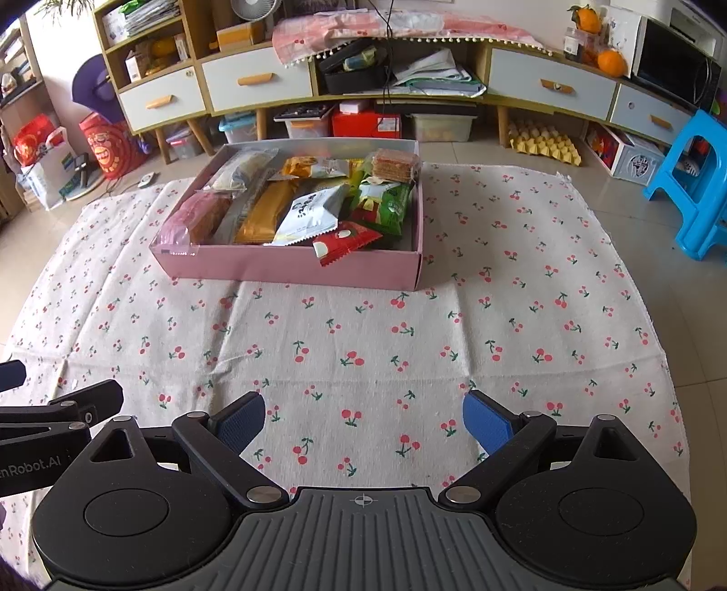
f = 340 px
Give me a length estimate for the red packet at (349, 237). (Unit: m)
I'd put the red packet at (349, 237) at 0.043m.
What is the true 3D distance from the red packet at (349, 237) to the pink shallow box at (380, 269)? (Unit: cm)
Straight line: 3.7cm.
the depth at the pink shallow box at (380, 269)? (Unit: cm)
Around 26.9cm.
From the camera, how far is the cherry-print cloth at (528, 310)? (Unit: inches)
It's roughly 10.6in from the lens.
